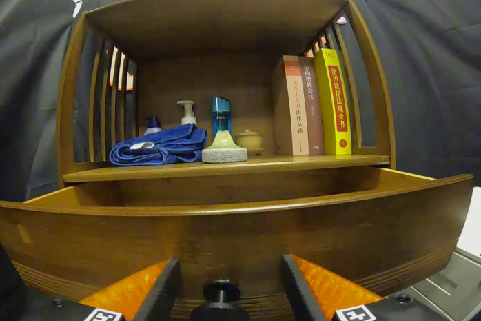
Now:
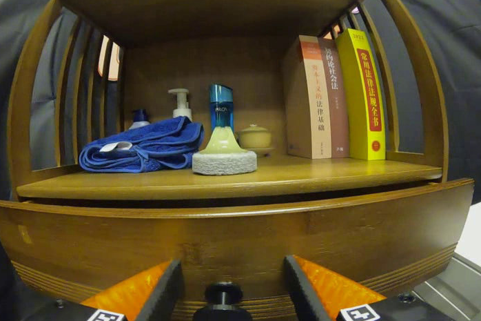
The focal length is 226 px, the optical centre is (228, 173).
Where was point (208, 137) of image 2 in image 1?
[211, 139]
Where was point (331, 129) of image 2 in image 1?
[307, 131]
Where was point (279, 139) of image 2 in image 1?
[269, 141]
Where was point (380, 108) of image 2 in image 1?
[346, 113]
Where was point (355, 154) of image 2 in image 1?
[327, 151]
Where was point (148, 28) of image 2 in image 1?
[159, 48]
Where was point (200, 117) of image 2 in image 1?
[203, 123]
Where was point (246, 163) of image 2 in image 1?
[239, 154]
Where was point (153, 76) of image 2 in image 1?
[162, 89]
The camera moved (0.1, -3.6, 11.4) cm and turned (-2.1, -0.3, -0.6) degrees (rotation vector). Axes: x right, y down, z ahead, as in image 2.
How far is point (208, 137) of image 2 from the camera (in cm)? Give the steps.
Match in image 1: (211, 139)
Lens distortion: too large to triangulate
Depth by eye: about 55.4 cm
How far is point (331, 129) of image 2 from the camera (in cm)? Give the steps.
Match in image 1: (307, 131)
Lens distortion: too large to triangulate
Depth by eye: about 38.4 cm
